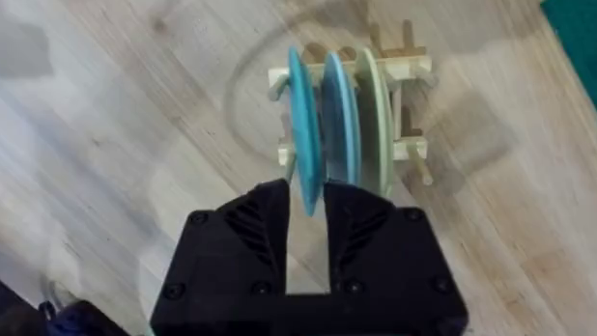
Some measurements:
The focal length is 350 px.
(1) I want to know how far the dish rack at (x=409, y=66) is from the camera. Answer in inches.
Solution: 10.6 in.
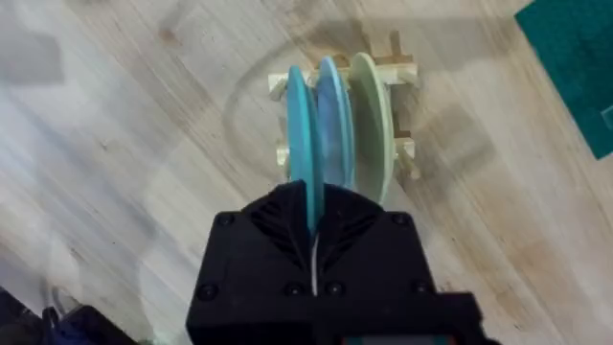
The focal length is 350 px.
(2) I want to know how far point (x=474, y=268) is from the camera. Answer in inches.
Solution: 14.9 in.
